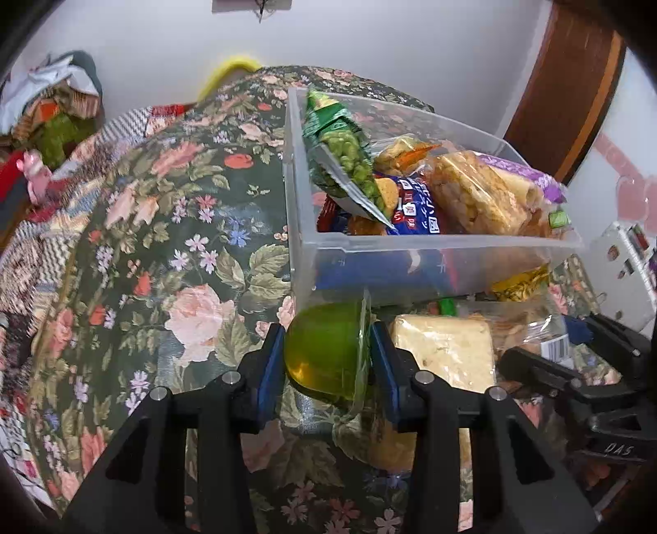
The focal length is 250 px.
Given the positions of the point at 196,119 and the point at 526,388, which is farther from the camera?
the point at 196,119

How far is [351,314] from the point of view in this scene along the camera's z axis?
105 mm

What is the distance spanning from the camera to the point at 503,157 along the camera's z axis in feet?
0.727

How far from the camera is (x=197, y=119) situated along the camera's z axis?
0.378m

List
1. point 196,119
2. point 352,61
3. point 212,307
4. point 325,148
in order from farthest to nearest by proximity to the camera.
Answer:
point 352,61 > point 196,119 > point 212,307 > point 325,148

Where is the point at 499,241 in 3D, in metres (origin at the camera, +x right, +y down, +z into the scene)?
(0.085, -0.012, 0.105)

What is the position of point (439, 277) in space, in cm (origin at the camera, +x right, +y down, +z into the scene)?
(5.9, 0.6, 12.7)

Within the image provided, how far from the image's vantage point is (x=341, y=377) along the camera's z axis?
0.096 metres

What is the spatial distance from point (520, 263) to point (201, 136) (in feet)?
1.072

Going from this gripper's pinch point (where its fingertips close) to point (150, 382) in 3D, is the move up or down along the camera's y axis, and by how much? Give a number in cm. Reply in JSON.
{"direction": "down", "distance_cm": 2.7}

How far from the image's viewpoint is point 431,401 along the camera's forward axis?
64 millimetres

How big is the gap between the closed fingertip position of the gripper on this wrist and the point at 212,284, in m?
0.077

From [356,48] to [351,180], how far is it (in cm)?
154.6

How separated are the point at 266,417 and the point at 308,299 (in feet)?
0.201

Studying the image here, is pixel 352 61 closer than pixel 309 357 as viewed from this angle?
No

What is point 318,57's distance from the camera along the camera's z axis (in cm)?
106.1

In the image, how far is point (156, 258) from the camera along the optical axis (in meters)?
0.142

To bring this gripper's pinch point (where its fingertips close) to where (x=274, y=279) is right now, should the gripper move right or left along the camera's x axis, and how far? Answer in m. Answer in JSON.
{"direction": "left", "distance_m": 0.035}

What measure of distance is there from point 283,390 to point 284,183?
0.532 ft

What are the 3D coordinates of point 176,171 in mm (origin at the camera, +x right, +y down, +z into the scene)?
(-142, -87, 191)

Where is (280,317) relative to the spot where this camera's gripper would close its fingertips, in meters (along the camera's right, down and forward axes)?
(-0.029, -0.005, 0.013)

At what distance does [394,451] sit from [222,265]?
143 mm

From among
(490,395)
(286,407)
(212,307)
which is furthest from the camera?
(212,307)

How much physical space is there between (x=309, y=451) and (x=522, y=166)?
242 millimetres

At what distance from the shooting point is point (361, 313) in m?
0.104

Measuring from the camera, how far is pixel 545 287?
138 mm

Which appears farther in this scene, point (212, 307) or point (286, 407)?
point (212, 307)
